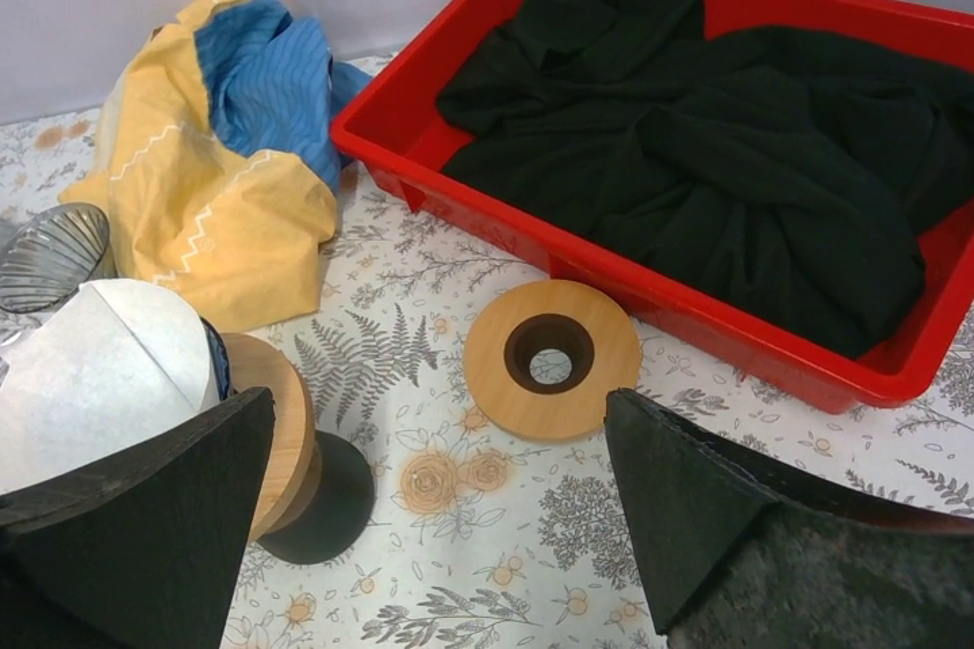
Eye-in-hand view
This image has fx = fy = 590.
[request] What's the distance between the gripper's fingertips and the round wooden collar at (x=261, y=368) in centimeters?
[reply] 18.0
